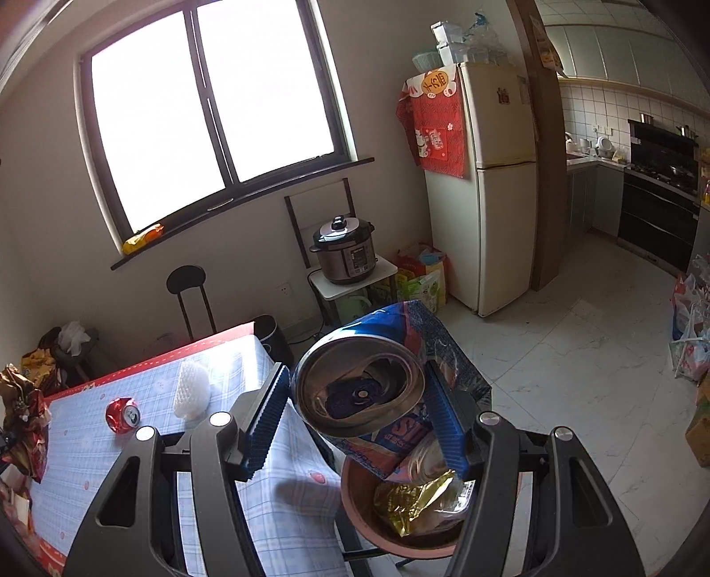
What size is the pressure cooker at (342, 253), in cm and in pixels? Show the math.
True size ~ 32.0 cm
Opposite edges: (340, 215), (344, 284)
Apparent size = sqrt((344 - 340)**2 + (284 - 215)**2) = 69 px
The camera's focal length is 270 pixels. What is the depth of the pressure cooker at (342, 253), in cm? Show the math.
Distance from the camera = focal length * true size / apparent size = 270 * 32.0 / 69 = 125.2 cm
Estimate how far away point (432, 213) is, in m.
1.537
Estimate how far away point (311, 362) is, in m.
0.103
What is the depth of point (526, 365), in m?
1.138
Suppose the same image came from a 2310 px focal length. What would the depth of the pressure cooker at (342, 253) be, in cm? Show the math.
Distance from the camera = focal length * true size / apparent size = 2310 * 32.0 / 69 = 1071.3 cm
